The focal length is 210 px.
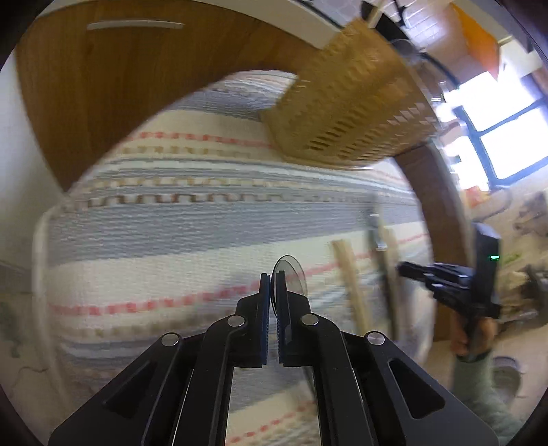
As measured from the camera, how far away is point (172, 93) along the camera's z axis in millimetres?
285

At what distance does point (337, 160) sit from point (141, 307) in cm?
23.3

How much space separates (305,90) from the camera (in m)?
0.145

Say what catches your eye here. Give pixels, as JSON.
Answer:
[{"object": "clear grey plastic spoon", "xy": [291, 274]}, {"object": "bright window", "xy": [497, 124]}]

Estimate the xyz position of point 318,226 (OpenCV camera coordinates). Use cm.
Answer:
(4.2, -0.1, 19.9)

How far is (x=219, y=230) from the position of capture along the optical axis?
0.146m

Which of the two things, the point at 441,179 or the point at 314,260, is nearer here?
the point at 314,260

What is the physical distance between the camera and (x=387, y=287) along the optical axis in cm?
24.4

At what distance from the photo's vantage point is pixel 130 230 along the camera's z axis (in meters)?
0.112

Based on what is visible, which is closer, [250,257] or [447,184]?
[250,257]

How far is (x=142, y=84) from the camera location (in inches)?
9.37

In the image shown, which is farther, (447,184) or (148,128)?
(447,184)

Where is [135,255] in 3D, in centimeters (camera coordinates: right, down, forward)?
(-8.6, 1.7, 11.0)

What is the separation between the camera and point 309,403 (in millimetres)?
141

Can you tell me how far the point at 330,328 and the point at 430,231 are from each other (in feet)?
3.982

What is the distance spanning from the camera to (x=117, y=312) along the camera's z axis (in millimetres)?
94

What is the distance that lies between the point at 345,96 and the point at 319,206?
0.112 metres

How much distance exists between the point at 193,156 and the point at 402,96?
172mm
